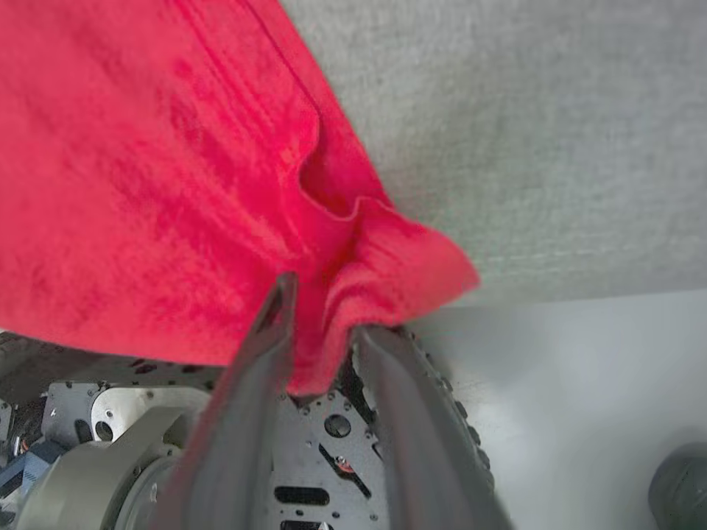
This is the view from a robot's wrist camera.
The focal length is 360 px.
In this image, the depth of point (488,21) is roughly 86 mm.
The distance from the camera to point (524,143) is 97 mm.
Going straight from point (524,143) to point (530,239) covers 27 mm.
